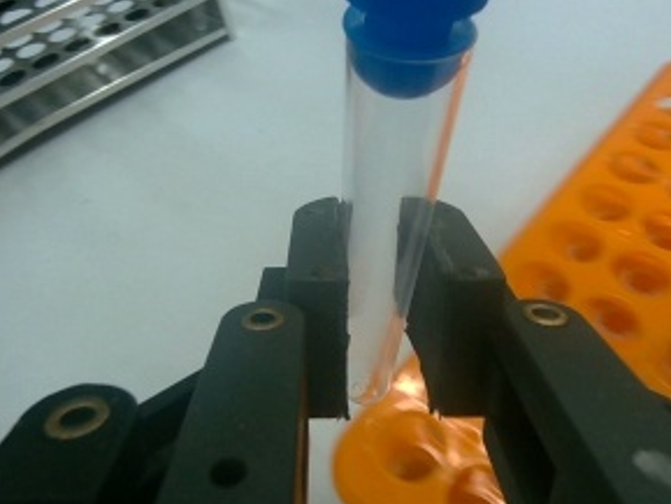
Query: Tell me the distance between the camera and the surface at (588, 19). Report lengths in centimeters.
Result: The camera is 34.2 cm from the surface at (588, 19).
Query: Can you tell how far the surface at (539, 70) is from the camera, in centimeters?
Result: 31.4 cm.
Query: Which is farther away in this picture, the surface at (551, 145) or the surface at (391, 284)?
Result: The surface at (551, 145) is deeper.
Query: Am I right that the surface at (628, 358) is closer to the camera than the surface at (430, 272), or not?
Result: No
